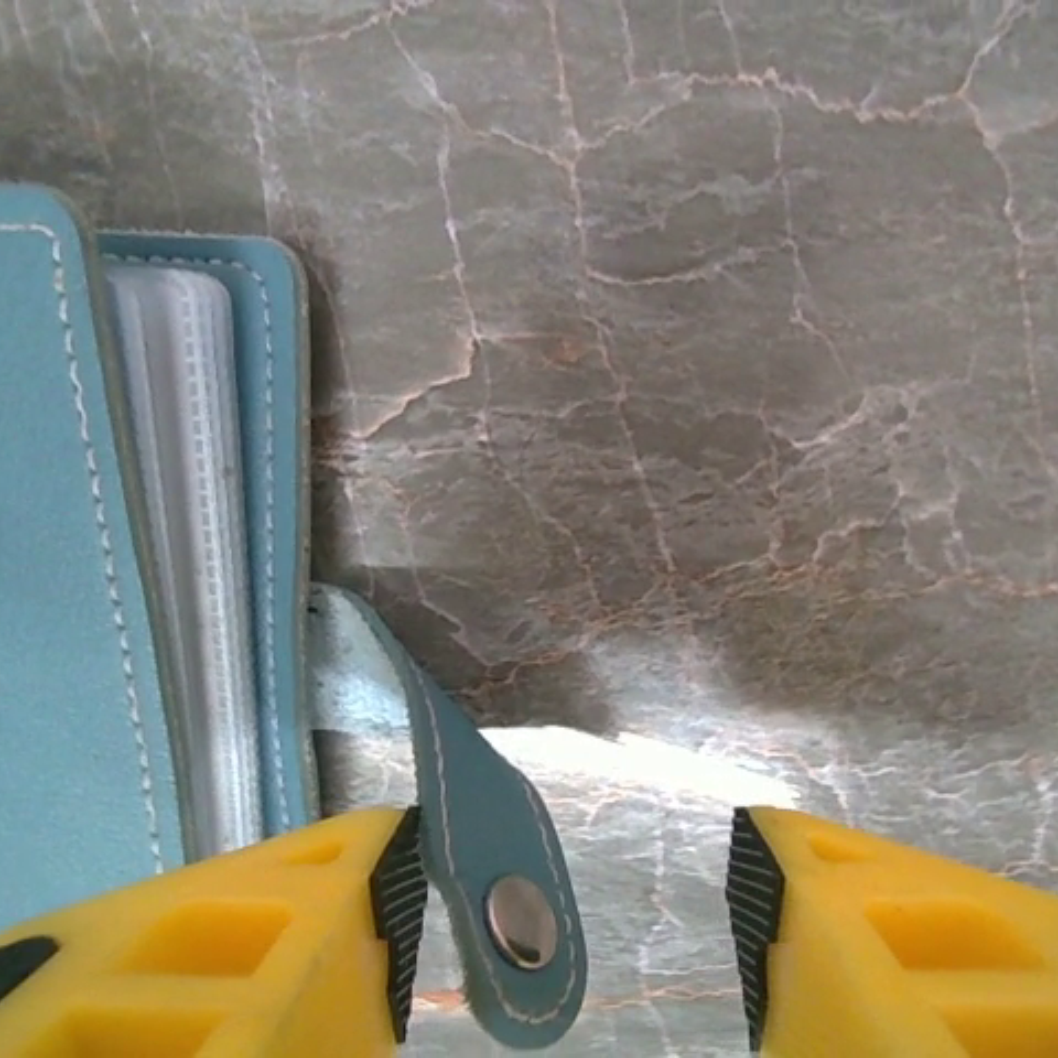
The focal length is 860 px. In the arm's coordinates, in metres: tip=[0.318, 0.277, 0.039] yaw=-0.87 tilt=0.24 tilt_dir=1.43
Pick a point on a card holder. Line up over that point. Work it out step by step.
Card holder: at (51, 761)
Spot straight below the gripper: (601, 744)
Error right in the picture ≈ -0.062 m
Error up in the picture ≈ 0.004 m
Picture right, in the arm's axes = (cos(yaw), sin(yaw)) = (cos(-0.87), sin(-0.87)) = (0.645, -0.764)
Picture up, in the arm's axes = (-sin(yaw), cos(yaw)) = (0.764, 0.645)
Move = error right × picture right + error up × picture up = -0.062 × (0.645, -0.764) + 0.004 × (0.764, 0.645) = (-0.037, 0.050) m
New position = tip + move = (0.318, 0.277) + (-0.037, 0.050) = (0.281, 0.327) m
Distance to move = √((-0.037)² + 0.050²) = 0.062 m
Lined up before moving (within 0.02 m)? 0.062 ≥ 0.02, so no
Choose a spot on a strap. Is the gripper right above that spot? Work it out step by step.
Strap: at (492, 854)
Spot straight below the gripper: (601, 744)
Error right in the picture ≈ -0.009 m
Error up in the picture ≈ -0.003 m
Picture right, in the arm's axes = (cos(yaw), sin(yaw)) = (cos(-0.87), sin(-0.87)) = (0.645, -0.764)
Picture up, in the arm's axes = (-sin(yaw), cos(yaw)) = (0.764, 0.645)
Move = error right × picture right + error up × picture up = -0.009 × (0.645, -0.764) + (-0.003) × (0.764, 0.645) = (-0.008, 0.005) m
New position = tip + move = (0.318, 0.277) + (-0.008, 0.005) = (0.310, 0.282) m
Distance to move = √((-0.008)² + 0.005²) = 0.009 m
Lined up (within 0.02 m)? 0.009 < 0.02, so yes
